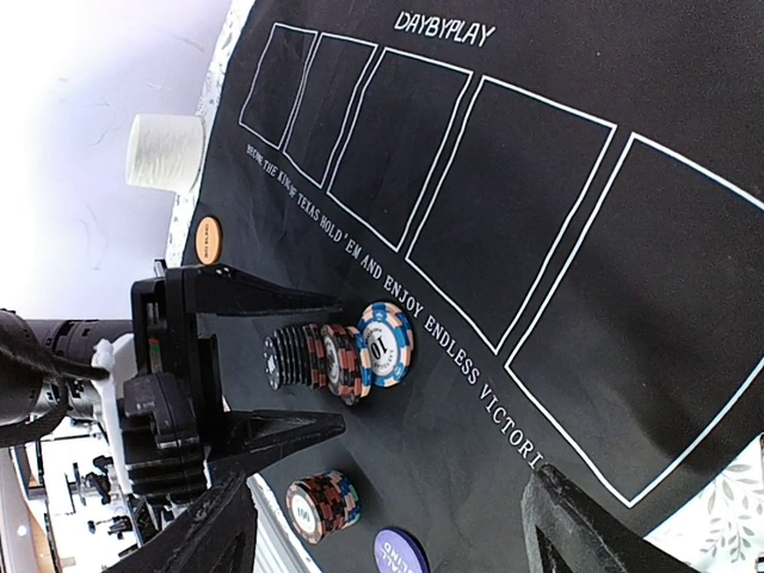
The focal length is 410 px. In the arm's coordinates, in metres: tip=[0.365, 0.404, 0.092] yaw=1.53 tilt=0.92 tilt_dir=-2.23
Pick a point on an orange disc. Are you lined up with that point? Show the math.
Orange disc: pixel (208, 232)
Where the gripper would land if lowered straight down: (527, 423)
Gap right in the picture ≈ -0.337 m
Gap up in the picture ≈ 0.122 m
Picture right, in the arm's axes = (cos(yaw), sin(yaw)) = (cos(1.53), sin(1.53)) = (0.041, 0.999)
Picture up, in the arm's axes = (-sin(yaw), cos(yaw)) = (-0.999, 0.041)
Move = gap right · picture right + gap up · picture up = -0.337 · (0.041, 0.999) + 0.122 · (-0.999, 0.041) = (-0.136, -0.332) m
New position = tip + move = (0.365, 0.404) + (-0.136, -0.332) = (0.229, 0.072) m
Distance to move = √((-0.136)² + (-0.332)²) = 0.359 m
Lined up (within 0.02 m)? 0.359 ≥ 0.02, so no
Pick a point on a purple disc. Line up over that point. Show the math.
Purple disc: pixel (399, 554)
Where the gripper would land if lowered straight down: (527, 423)
Gap right in the picture ≈ -0.075 m
Gap up in the picture ≈ -0.097 m
Picture right, in the arm's axes = (cos(yaw), sin(yaw)) = (cos(1.53), sin(1.53)) = (0.041, 0.999)
Picture up, in the arm's axes = (-sin(yaw), cos(yaw)) = (-0.999, 0.041)
Move = gap right · picture right + gap up · picture up = -0.075 · (0.041, 0.999) + (-0.097) · (-0.999, 0.041) = (0.094, -0.079) m
New position = tip + move = (0.365, 0.404) + (0.094, -0.079) = (0.459, 0.325) m
Distance to move = √(0.094² + (-0.079)²) = 0.123 m
Lined up before moving (within 0.02 m)? 0.123 ≥ 0.02, so no
